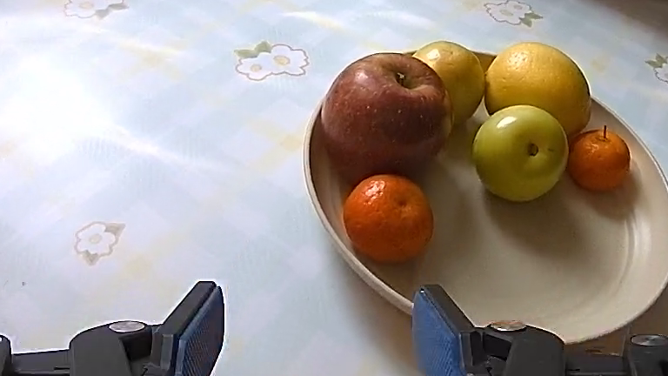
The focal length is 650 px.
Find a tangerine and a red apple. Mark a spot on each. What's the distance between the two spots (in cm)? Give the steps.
Tangerine: at (387, 216), depth ≈ 27.1 cm
Red apple: at (387, 110), depth ≈ 28.3 cm
Gap across the image ≈ 4.5 cm
Depth gap = 28.3 - 27.1 = 1.2 cm
Straight-line distance = √(gap across the image² + depth gap²) = √(4.5² + 1.2²) = 4.7 cm
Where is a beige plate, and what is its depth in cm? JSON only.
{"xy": [576, 263], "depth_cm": 30.1}
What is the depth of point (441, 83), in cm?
30.8
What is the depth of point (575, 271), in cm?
29.7
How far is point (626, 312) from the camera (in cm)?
25.8
